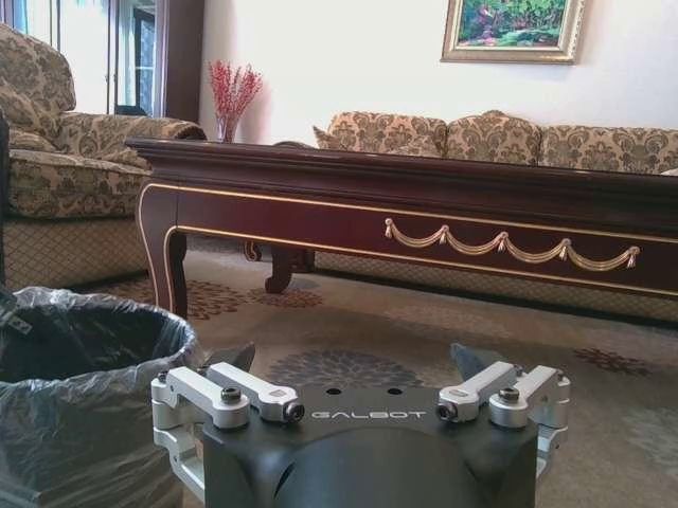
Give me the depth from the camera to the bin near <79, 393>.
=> ~0.3 m
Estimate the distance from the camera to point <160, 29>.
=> ~2.8 m
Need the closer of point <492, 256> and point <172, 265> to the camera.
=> Point <492, 256>
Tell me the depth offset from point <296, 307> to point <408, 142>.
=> ~1.0 m
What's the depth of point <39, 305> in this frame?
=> ~0.5 m
